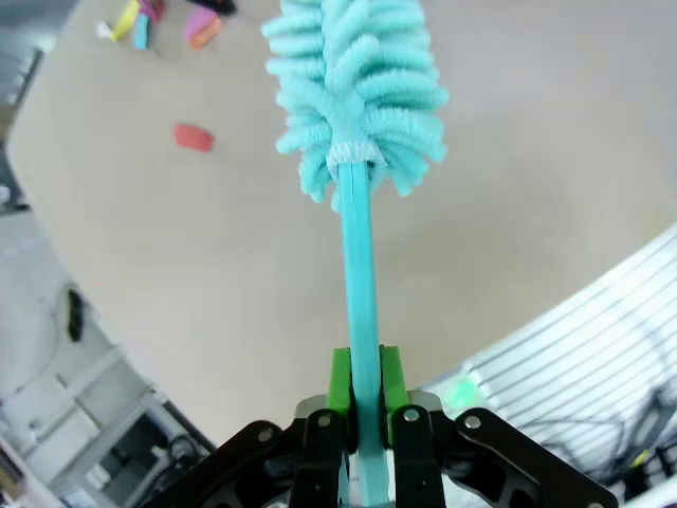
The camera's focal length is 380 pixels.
Seen from the camera, the surface at <404, 246> lies at a depth of 0.331 m.
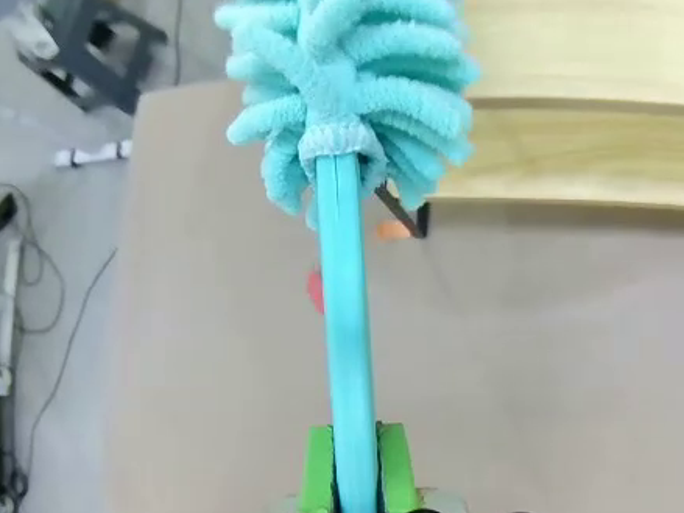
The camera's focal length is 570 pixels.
Seen from the camera, the handle at <349, 365> lies at a depth of 0.117 m.
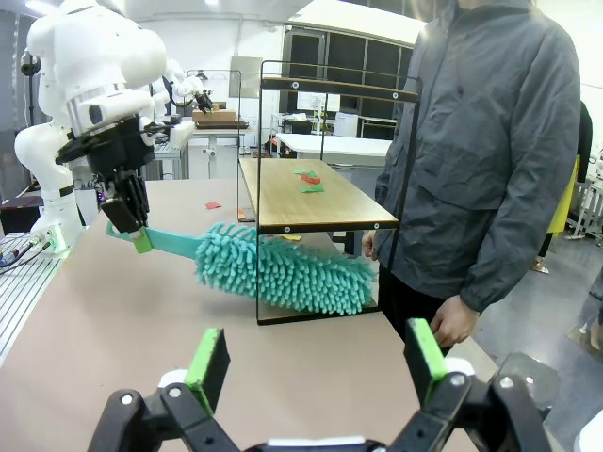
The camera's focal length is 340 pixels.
Seen from the camera, the duster at <283, 267> lies at a depth of 0.486 m.
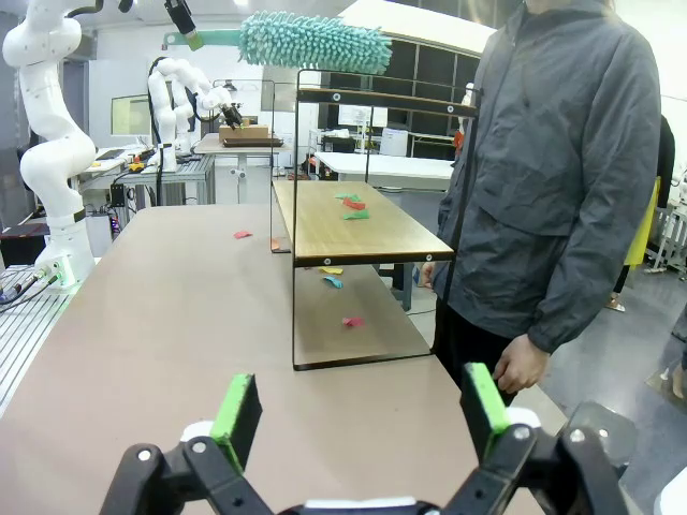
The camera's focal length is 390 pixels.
Seen from the camera, the surface at <169, 497> lies at a depth of 0.086 m.
